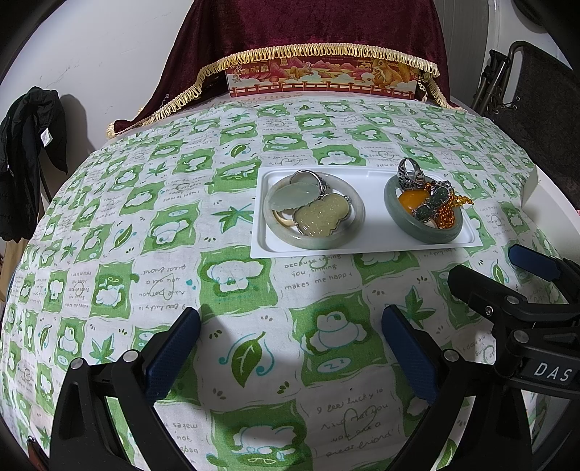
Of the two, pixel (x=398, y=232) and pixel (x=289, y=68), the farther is pixel (x=289, y=68).
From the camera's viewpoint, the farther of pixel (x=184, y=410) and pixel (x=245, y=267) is pixel (x=245, y=267).
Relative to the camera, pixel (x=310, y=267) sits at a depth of 13 centimeters.
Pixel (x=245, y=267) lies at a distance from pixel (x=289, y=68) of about 40 centimeters.
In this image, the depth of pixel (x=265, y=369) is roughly 10 centimeters.
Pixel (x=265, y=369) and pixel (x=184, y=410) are 5 centimeters apart.
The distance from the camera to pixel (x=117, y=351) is 9 centimeters.
